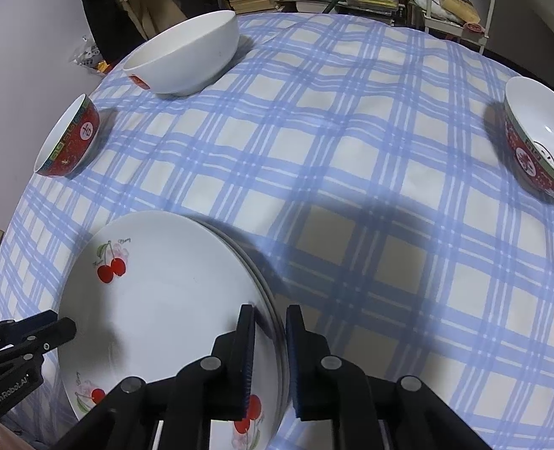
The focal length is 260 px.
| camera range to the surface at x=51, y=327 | 12.5 cm |
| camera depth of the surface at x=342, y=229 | 15.6 cm |
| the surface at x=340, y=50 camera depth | 23.4 cm |
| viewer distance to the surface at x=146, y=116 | 24.8 cm |
